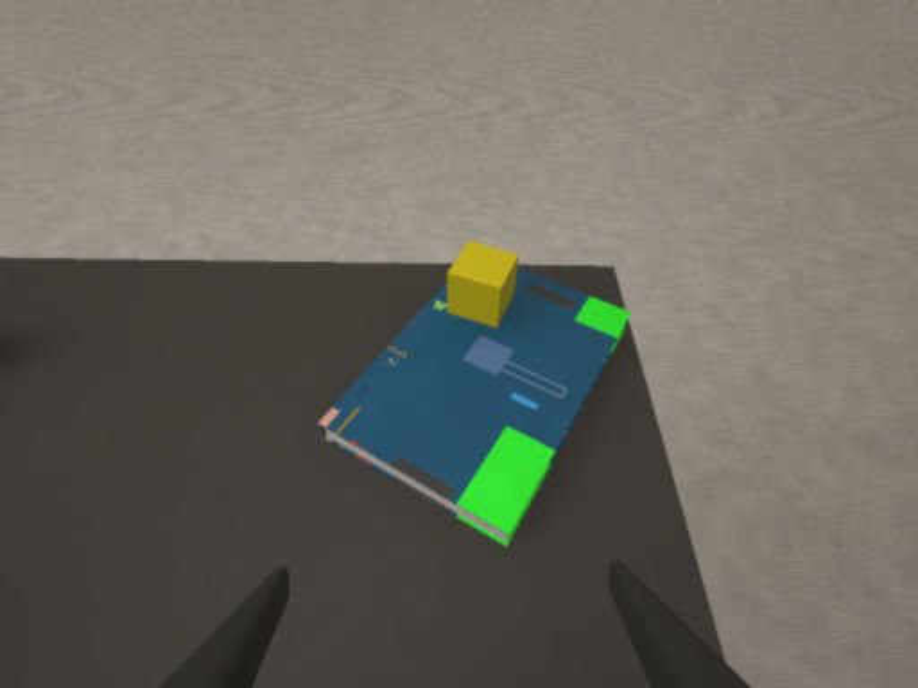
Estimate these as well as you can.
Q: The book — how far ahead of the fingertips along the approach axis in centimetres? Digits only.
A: 16.7
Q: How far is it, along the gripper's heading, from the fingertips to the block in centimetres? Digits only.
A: 19.8
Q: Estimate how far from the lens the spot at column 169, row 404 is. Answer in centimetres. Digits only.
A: 34.0
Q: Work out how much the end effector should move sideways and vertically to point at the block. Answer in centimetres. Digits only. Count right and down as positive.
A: (2.2, -7.0)
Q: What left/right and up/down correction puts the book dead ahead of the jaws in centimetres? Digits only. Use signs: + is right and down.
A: (1.9, -0.2)
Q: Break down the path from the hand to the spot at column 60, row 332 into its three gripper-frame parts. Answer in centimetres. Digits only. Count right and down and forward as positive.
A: (-27.7, -3.3, 23.6)
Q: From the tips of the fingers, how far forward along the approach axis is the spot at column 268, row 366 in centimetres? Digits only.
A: 21.0
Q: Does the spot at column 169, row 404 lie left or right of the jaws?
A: left
